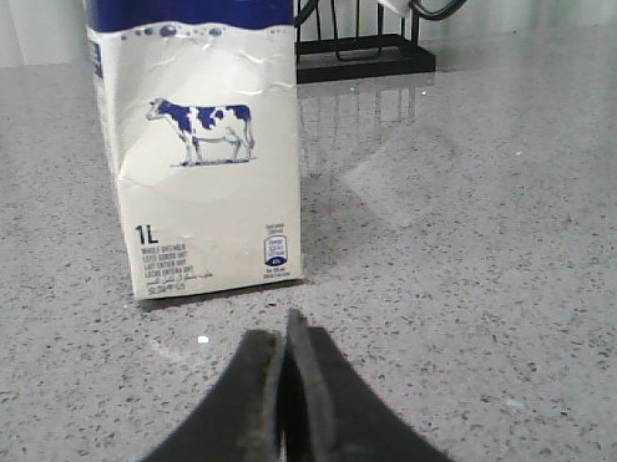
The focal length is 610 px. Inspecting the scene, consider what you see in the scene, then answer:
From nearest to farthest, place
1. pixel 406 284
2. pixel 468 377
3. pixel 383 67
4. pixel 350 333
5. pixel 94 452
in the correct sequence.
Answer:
pixel 94 452 → pixel 468 377 → pixel 350 333 → pixel 406 284 → pixel 383 67

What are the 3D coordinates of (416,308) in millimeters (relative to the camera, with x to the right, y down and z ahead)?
(45, 32, 255)

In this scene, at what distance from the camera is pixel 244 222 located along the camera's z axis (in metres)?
0.25

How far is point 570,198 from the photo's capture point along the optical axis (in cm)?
33.8

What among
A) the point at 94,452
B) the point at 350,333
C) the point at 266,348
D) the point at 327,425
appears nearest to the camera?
the point at 327,425

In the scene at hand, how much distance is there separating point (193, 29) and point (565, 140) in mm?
291

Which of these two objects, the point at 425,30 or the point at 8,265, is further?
the point at 425,30

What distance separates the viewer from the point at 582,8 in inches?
30.60

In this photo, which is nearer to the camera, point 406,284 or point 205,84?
point 205,84

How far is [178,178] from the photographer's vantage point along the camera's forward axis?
237mm

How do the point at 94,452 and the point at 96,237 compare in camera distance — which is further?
the point at 96,237

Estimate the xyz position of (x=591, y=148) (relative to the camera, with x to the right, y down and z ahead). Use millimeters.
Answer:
(180, -53, 402)

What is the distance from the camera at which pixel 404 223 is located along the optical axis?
1.054ft

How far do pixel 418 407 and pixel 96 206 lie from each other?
0.23 meters

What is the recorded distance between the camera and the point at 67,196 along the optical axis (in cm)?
37.3

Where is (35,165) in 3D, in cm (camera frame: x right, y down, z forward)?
(-19.2, -4.6, 42.4)

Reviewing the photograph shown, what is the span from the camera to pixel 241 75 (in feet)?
0.74

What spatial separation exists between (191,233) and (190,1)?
0.292 feet

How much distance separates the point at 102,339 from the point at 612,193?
0.27 m

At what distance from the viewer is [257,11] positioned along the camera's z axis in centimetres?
21.9

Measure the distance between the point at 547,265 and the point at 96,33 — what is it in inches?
8.32

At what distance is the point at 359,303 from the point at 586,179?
17.9cm

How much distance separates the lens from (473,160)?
0.39m
